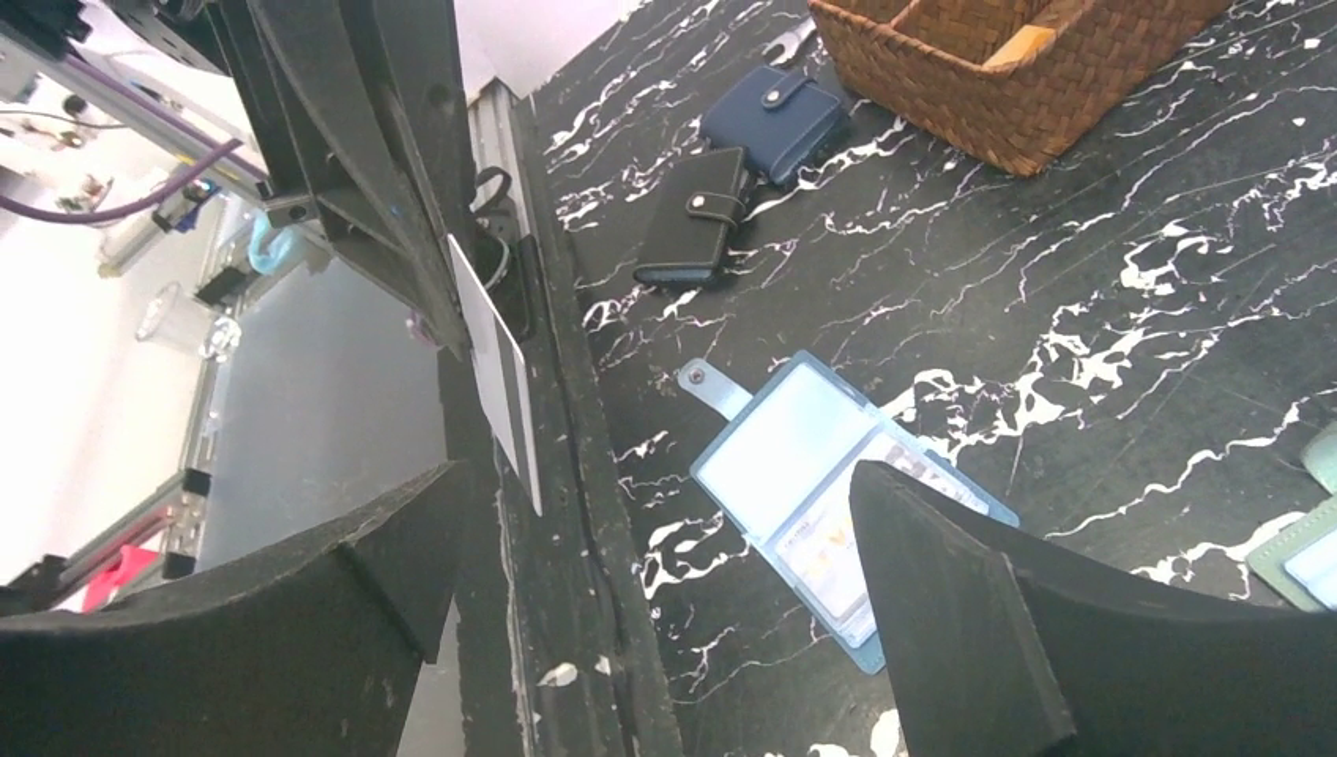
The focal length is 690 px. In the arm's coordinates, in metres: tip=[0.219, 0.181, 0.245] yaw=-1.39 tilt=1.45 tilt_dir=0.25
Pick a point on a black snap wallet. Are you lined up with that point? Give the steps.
Black snap wallet: at (708, 182)
Going straight down, the gripper lands at: (915, 648)
Gap right in the picture ≈ -0.078 m
Gap up in the picture ≈ 0.336 m
Picture right, in the arm's axes = (cos(yaw), sin(yaw)) = (cos(-1.39), sin(-1.39)) = (0.180, -0.984)
Picture up, in the arm's axes = (-sin(yaw), cos(yaw)) = (0.984, 0.180)
Move = gap right × picture right + gap up × picture up = -0.078 × (0.180, -0.984) + 0.336 × (0.984, 0.180) = (0.317, 0.137) m
Target = tip + move = (0.219, 0.181) + (0.317, 0.137) = (0.536, 0.318) m
Distance to move = √(0.317² + 0.137²) = 0.345 m
Lined up (within 0.02 m)? 0.345 ≥ 0.02, so no
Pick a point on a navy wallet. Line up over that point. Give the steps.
Navy wallet: at (778, 117)
Going straight down, the gripper lands at: (915, 648)
Gap right in the picture ≈ -0.019 m
Gap up in the picture ≈ 0.371 m
Picture right, in the arm's axes = (cos(yaw), sin(yaw)) = (cos(-1.39), sin(-1.39)) = (0.180, -0.984)
Picture up, in the arm's axes = (-sin(yaw), cos(yaw)) = (0.984, 0.180)
Move = gap right × picture right + gap up × picture up = -0.019 × (0.180, -0.984) + 0.371 × (0.984, 0.180) = (0.362, 0.085) m
Target = tip + move = (0.219, 0.181) + (0.362, 0.085) = (0.581, 0.266) m
Distance to move = √(0.362² + 0.085²) = 0.372 m
Lined up before the move (within 0.02 m)? 0.372 ≥ 0.02, so no
